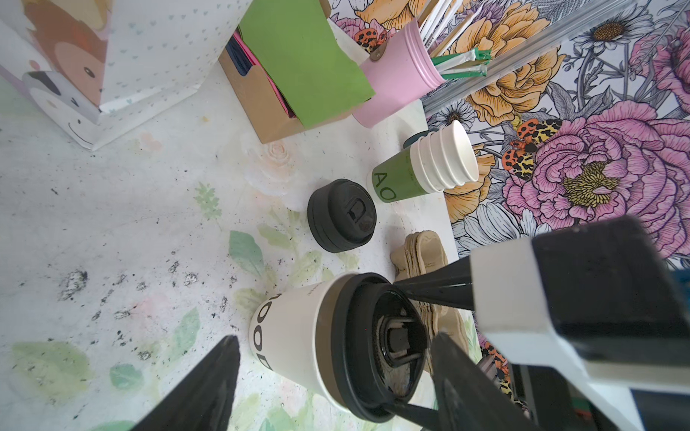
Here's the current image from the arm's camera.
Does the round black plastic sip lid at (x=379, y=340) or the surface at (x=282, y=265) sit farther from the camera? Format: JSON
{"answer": "surface at (x=282, y=265)"}
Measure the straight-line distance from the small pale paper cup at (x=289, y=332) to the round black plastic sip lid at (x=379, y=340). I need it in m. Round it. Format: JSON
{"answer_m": 0.07}
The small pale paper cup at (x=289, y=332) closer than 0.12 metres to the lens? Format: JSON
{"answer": false}
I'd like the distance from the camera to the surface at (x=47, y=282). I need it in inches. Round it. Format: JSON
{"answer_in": 6}
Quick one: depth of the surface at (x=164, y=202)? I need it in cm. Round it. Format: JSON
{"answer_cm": 21}
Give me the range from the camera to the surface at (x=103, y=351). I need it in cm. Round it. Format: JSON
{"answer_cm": 17}
